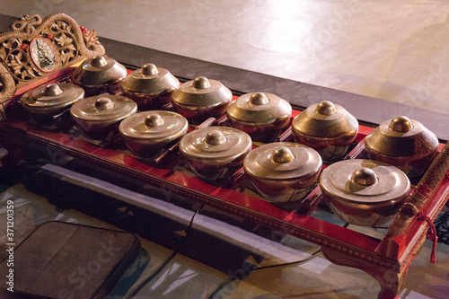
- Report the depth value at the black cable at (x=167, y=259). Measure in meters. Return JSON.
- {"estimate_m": 1.91}
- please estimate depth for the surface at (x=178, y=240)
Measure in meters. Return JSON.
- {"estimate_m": 1.98}
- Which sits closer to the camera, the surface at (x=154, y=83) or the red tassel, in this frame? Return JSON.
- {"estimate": "red tassel"}
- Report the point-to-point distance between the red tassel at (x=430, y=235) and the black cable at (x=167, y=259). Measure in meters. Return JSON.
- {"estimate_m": 0.76}
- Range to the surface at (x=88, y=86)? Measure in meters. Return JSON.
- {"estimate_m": 2.10}
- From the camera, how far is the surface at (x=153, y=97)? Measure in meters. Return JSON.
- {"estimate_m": 2.00}
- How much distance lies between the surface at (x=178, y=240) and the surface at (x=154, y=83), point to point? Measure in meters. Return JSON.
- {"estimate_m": 0.49}
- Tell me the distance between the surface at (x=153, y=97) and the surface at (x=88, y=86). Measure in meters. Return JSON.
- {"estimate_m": 0.25}
